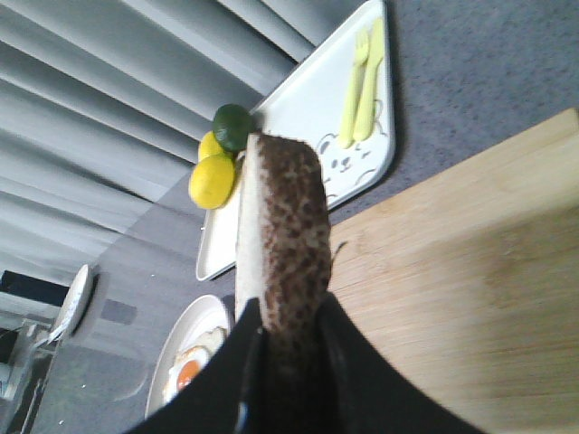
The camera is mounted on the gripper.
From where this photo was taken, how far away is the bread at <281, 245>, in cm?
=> About 9.9cm.
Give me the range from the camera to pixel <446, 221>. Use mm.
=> Depth: 299mm.
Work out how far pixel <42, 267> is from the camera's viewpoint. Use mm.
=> Around 1459mm.
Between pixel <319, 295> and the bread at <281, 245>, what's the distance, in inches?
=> Just about 0.6in.
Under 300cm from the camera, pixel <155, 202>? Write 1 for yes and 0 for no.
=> 1
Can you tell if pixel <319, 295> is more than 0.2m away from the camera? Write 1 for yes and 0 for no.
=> 0
